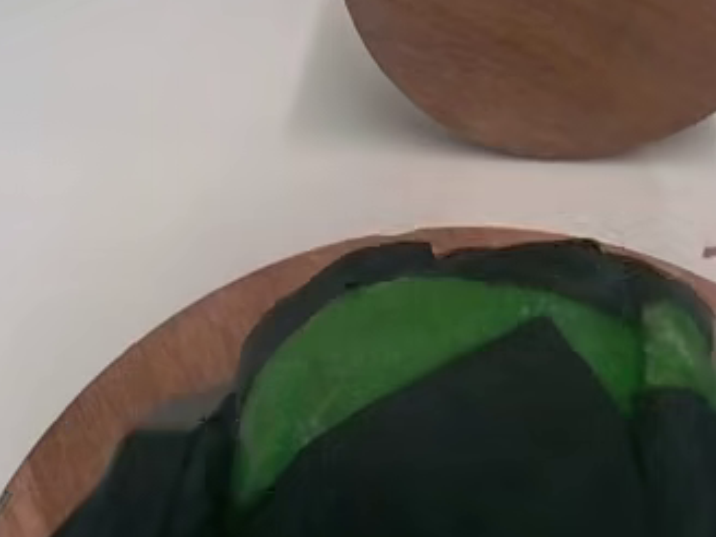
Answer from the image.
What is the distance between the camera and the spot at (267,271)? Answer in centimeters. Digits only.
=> 14.2
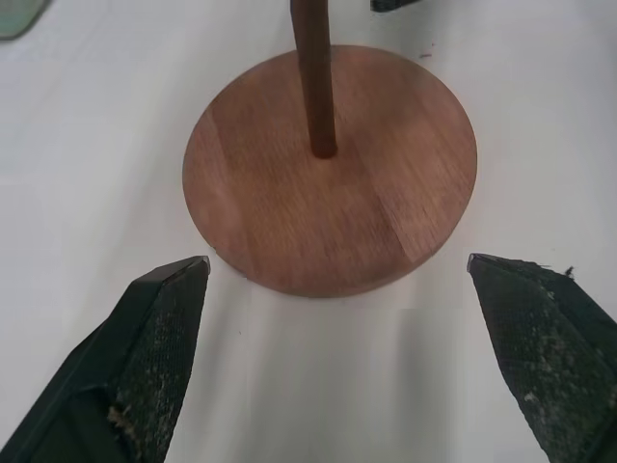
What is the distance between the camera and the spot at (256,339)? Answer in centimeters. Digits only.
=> 16.0
